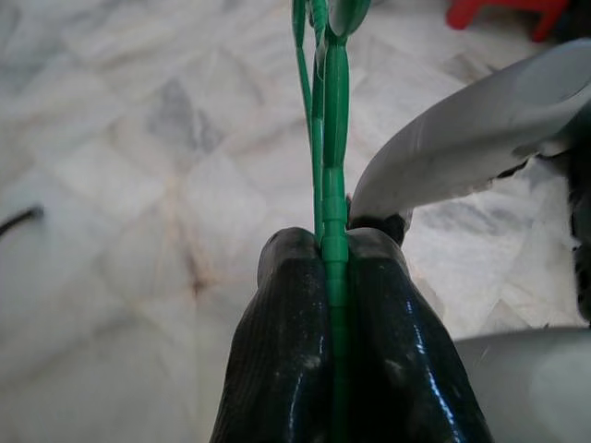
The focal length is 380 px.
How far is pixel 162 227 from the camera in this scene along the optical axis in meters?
0.907

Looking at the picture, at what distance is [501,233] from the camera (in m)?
1.003

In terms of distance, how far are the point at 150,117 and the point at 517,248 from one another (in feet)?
3.390

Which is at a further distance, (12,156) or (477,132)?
(12,156)

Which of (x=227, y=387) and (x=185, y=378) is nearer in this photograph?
(x=227, y=387)

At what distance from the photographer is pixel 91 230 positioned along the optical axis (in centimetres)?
89.6

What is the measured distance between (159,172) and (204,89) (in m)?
0.279

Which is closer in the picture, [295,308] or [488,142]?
[295,308]

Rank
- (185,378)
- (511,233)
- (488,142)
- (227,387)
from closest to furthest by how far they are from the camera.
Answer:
1. (227,387)
2. (488,142)
3. (185,378)
4. (511,233)

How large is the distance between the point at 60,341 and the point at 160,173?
450mm

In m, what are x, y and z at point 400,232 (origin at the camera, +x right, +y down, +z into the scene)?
(0.141, 0.016, 0.531)

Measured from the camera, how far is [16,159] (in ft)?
3.063

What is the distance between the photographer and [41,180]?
921mm

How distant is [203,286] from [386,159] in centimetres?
60.2

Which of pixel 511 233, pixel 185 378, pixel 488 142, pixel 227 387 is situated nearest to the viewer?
pixel 227 387

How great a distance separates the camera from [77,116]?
3.235ft

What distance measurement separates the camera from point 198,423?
2.665 feet

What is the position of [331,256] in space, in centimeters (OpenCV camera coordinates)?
(0.7, 0.7, 7.6)

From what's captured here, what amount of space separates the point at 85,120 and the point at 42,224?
0.293m

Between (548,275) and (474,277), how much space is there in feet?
0.672

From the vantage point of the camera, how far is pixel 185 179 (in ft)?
3.124

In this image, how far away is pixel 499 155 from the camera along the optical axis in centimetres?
31.0

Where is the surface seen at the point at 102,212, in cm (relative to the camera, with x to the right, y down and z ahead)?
(-47.6, -2.0, 90.9)
